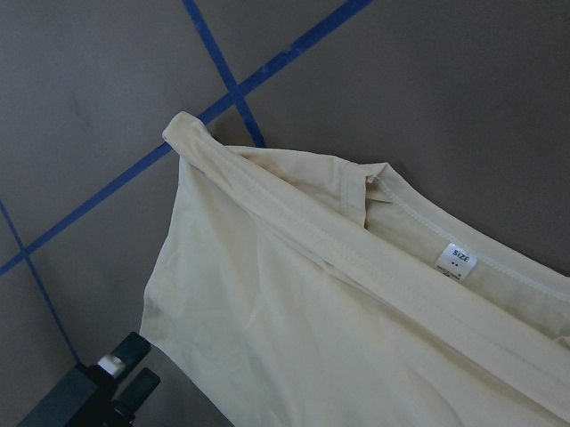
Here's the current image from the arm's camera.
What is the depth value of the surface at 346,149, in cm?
28.9 cm.
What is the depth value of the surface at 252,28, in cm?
30.1 cm.
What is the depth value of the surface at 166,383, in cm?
45.2 cm.
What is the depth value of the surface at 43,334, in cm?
55.7 cm.
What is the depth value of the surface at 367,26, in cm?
26.3 cm.
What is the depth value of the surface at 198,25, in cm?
32.4 cm.
